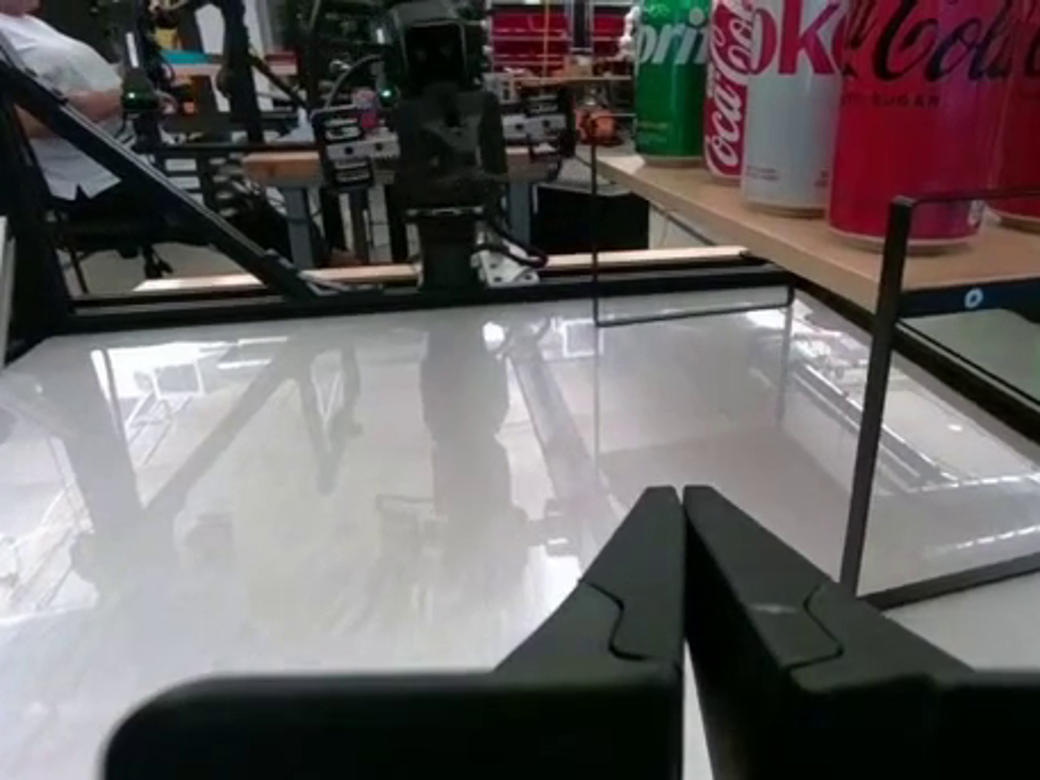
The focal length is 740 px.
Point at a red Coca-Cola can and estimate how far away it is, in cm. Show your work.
Position in the image: (927, 57)
Opposite edges: (840, 112), (1001, 127)
Apparent size = sqrt((1001 - 840)**2 + (127 - 112)**2) = 162 px
Actual size ~ 6.3 cm
Depth = focal length * actual size / apparent size = 740 * 6.3 / 162 = 28.8 cm
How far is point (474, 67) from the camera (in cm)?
52.1
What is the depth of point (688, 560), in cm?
8.3
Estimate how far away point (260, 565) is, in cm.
37.0
